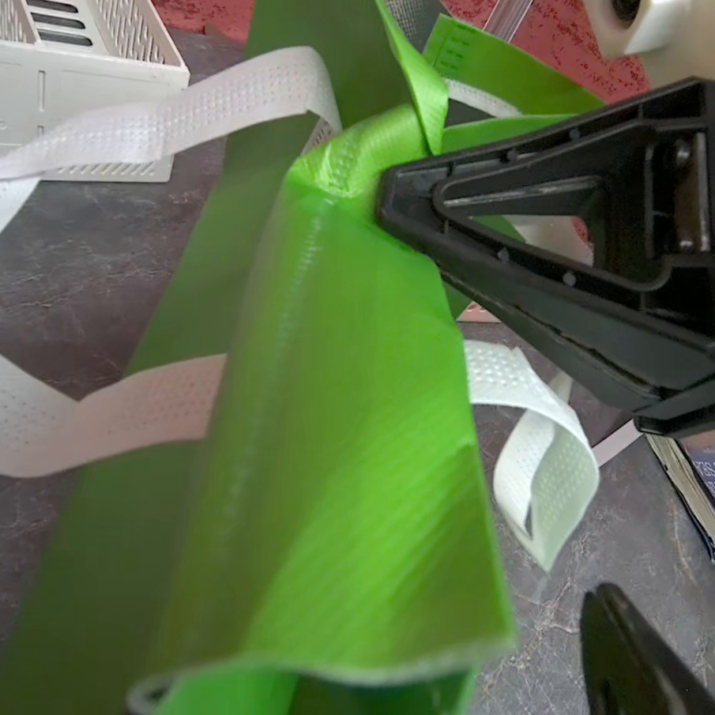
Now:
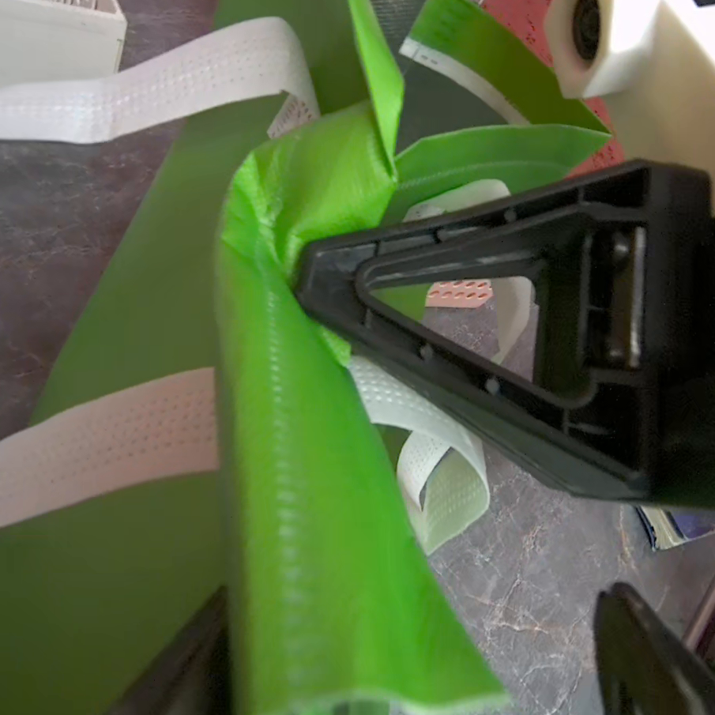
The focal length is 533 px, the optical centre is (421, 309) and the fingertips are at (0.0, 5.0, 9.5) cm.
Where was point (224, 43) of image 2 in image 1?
[258, 70]
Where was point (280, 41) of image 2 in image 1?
[308, 67]
